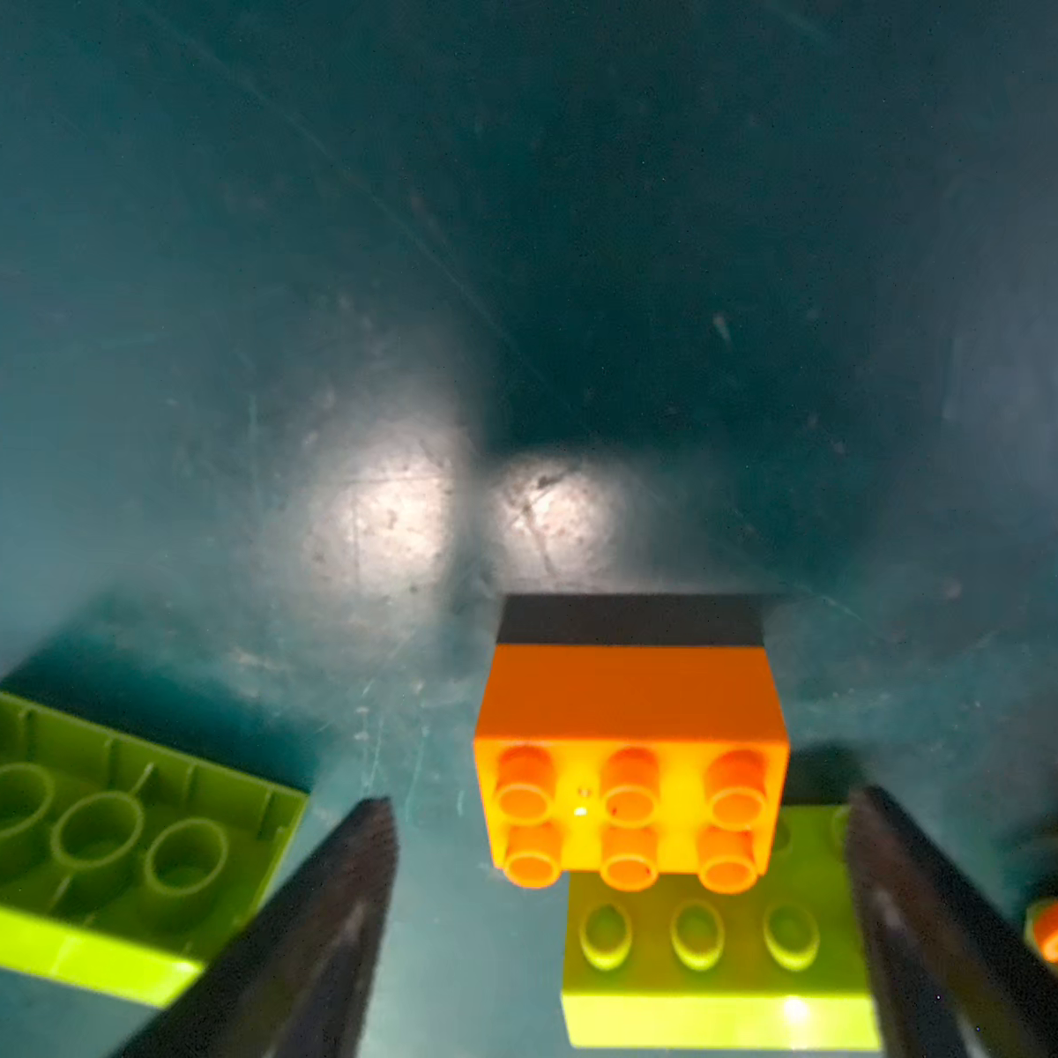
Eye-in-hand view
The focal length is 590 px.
[request] Compute the norm of the vector from the orange brick at (627, 743) to the lime brick at (69, 853).
[A] 6.9in
[B] 4.1in
[reply] B
[request] Jaw opening for the orange brick at (627, 743)?
[A] 4.0in
[B] 8.3in
[C] 1.9in
[reply] C
[request] Report the depth value at the lime brick at (69, 853).
[A] 4.2in
[B] 2.6in
[reply] A
[request] Depth estimate for the orange brick at (627, 743), please.
[A] 1.7in
[B] 0.8in
[C] 3.6in
[reply] C
